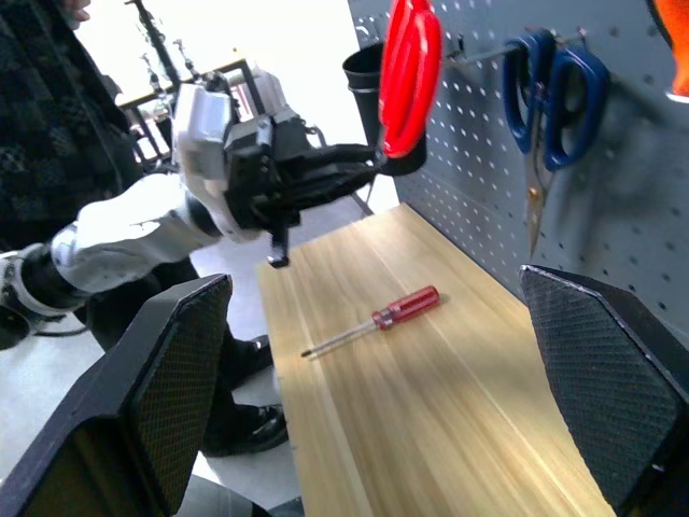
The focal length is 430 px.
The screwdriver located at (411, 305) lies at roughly 51 cm from the camera.
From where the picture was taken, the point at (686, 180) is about 23 cm away.
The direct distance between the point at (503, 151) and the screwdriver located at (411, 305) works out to 21 cm.
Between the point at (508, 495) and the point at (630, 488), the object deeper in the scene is the point at (508, 495).
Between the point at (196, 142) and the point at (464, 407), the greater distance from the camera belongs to the point at (464, 407).
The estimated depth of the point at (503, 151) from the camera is 38 cm.
